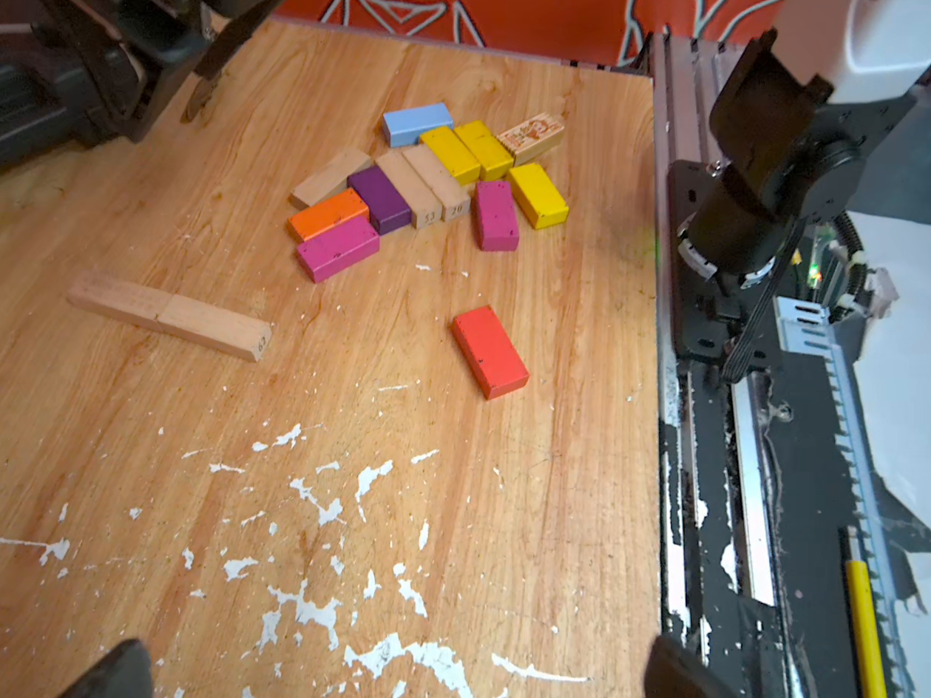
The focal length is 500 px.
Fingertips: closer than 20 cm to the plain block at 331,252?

No.

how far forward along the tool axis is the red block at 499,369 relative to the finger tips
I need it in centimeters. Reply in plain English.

For the fingertips to be even with the red block at 499,369, the arm must advance 24 cm.

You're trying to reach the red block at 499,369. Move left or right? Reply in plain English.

Relative to my fingers, the red block at 499,369 is on my right.

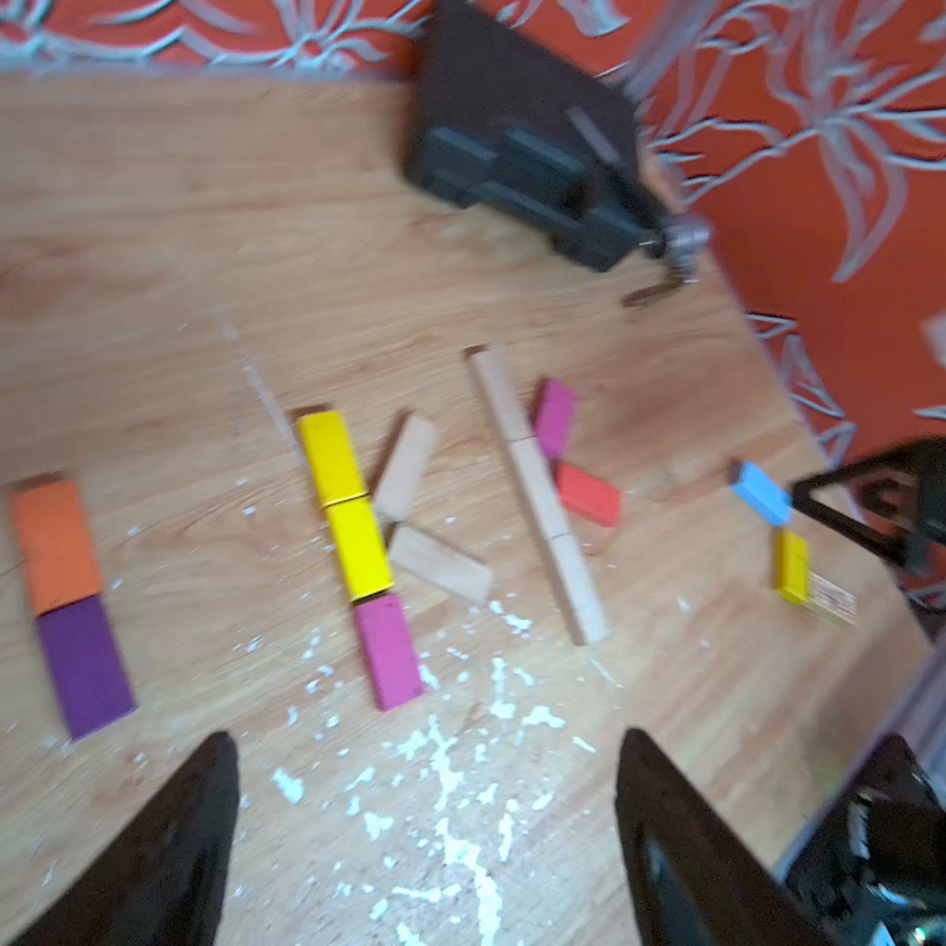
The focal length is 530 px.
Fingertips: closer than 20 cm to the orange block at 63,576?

No.

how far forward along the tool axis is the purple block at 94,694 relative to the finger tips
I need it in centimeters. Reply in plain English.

For the fingertips to be even with the purple block at 94,694, the arm must advance 12 cm.

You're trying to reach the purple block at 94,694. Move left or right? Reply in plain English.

Relative to my fingers, the purple block at 94,694 is on my left.

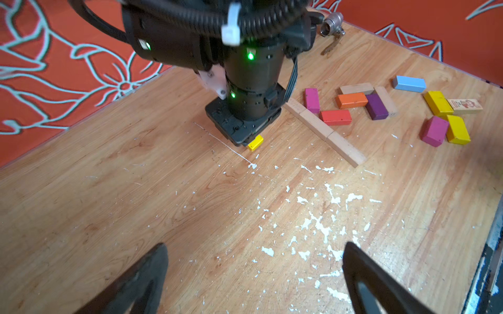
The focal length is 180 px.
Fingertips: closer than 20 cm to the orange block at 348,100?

No.

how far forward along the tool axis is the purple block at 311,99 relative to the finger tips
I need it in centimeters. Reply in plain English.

For the fingertips to be even with the purple block at 311,99, the arm must advance 35 cm.

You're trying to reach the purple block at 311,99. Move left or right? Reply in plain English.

Relative to my fingers, the purple block at 311,99 is on my right.

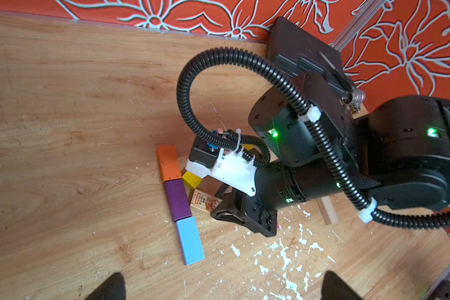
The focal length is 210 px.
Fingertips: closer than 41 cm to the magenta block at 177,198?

Yes.

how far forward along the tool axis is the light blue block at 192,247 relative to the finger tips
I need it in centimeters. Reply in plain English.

For the fingertips to be even with the light blue block at 192,247, the arm must advance 16 cm.

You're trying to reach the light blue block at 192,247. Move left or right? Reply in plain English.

Relative to my fingers, the light blue block at 192,247 is on my left.

